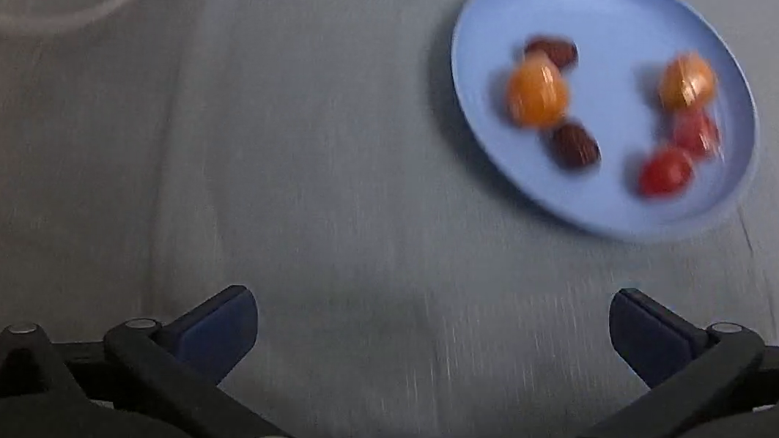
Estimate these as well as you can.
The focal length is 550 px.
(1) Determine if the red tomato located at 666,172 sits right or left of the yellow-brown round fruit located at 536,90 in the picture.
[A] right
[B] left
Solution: [A] right
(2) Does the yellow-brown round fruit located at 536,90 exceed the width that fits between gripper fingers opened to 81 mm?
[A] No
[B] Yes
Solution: [A] No
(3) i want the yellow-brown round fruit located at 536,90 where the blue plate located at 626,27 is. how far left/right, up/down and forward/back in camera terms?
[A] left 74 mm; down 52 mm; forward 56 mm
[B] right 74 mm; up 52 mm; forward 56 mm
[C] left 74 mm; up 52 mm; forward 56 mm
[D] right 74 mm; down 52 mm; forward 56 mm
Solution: [B] right 74 mm; up 52 mm; forward 56 mm
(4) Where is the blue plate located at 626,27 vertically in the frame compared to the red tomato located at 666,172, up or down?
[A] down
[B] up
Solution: [B] up
